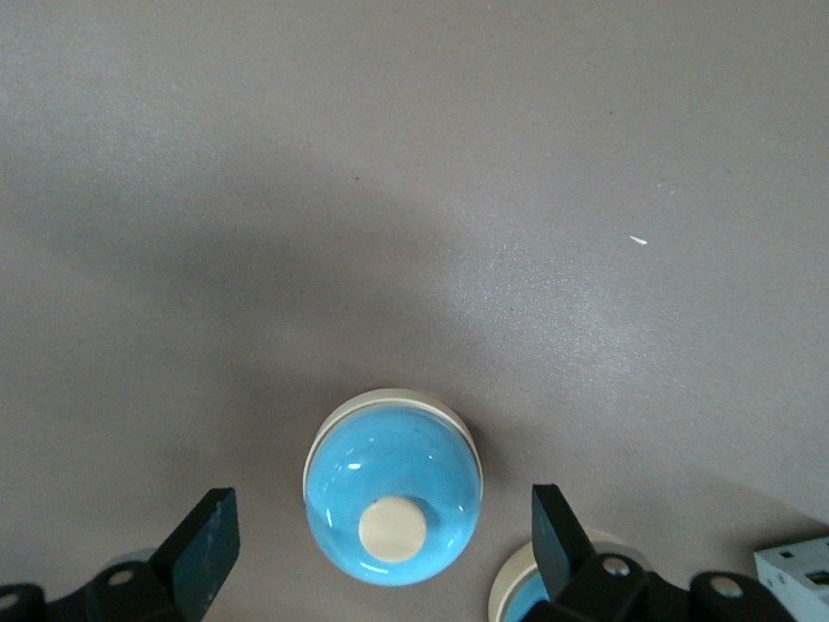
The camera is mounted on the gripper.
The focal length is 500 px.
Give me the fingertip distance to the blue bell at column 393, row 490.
0.7 inches
